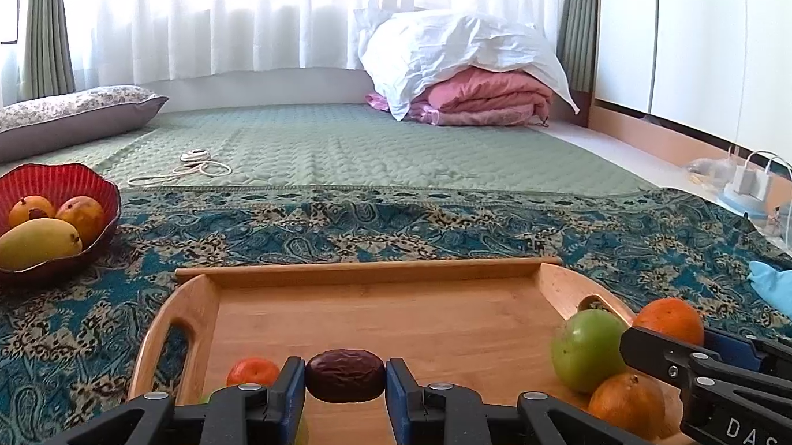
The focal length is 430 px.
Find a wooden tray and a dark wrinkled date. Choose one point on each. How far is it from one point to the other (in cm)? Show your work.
Wooden tray: at (473, 322), depth ≈ 34.3 cm
Dark wrinkled date: at (336, 374), depth ≈ 14.1 cm
Offset across the image ≈ 10.7 cm
Depth offset = 34.3 - 14.1 = 20.2 cm
Total distance = √(offset across the image² + depth offset²) = √(10.7² + 20.2²) = 22.9 cm
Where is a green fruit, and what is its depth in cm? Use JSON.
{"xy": [586, 356], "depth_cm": 24.5}
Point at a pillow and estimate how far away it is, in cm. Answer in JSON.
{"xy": [413, 52], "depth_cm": 128.6}
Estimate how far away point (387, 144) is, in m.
1.00
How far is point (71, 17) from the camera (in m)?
1.25
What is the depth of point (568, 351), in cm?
25.5
